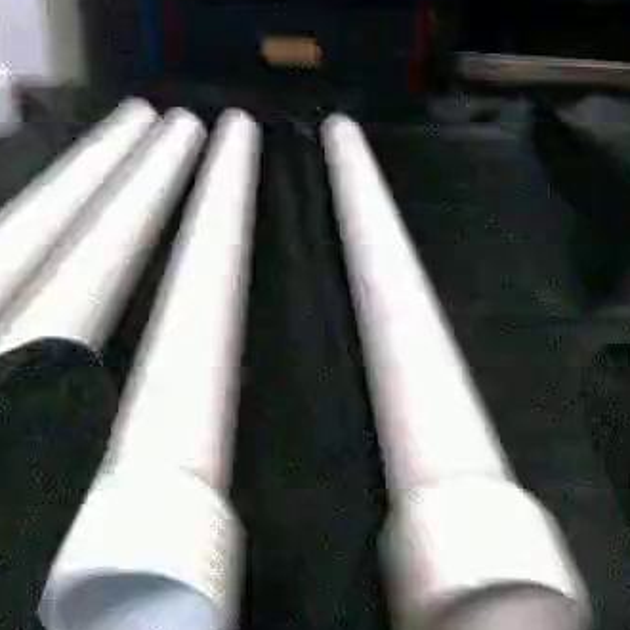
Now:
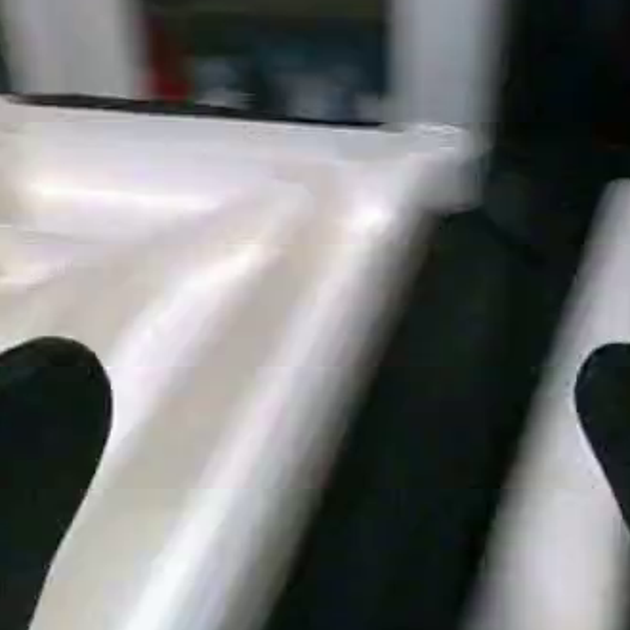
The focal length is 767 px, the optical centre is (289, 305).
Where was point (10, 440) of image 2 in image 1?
on the gripper
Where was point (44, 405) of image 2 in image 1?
on the gripper
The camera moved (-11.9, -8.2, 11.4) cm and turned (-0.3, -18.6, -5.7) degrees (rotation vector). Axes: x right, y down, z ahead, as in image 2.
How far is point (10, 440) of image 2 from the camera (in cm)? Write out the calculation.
Match in image 1: it moves with the camera, so can't triangulate
Depth by eye ~ 7.5 cm
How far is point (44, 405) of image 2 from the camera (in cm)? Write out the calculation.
Match in image 1: it moves with the camera, so can't triangulate
Depth by eye ~ 8.1 cm
